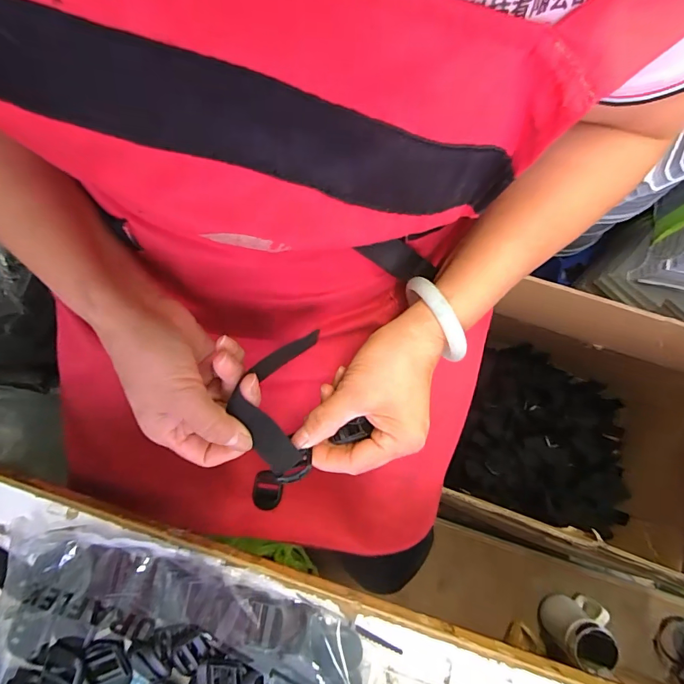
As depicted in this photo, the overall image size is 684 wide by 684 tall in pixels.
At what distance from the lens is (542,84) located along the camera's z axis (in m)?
0.173

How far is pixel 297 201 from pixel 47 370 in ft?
2.897

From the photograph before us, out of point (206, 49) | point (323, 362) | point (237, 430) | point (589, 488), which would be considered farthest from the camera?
point (589, 488)

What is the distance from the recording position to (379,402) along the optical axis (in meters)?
0.269

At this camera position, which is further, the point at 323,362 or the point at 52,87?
the point at 323,362

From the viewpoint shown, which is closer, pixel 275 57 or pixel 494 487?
pixel 275 57

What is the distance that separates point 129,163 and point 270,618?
30.3 centimetres

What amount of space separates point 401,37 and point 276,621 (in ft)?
1.145

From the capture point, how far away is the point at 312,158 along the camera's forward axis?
0.198 metres

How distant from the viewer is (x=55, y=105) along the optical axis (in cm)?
17.1

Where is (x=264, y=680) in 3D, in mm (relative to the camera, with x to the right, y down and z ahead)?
(-52, 227, 273)

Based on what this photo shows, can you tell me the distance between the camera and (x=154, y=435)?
272mm

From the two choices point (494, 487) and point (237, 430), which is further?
point (494, 487)

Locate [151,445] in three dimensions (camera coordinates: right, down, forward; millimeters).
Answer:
(-191, 104, 408)

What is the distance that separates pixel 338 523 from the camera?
0.409 m

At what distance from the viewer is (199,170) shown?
0.651ft

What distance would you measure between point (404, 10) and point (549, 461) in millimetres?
895

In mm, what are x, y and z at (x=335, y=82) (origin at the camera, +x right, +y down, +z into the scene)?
(-3, -108, 169)

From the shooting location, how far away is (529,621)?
0.790 m

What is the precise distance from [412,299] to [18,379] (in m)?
0.842

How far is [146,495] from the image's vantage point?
15.62 inches

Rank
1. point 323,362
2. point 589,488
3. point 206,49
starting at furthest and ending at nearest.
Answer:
point 589,488
point 323,362
point 206,49

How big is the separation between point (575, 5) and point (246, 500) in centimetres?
44.7
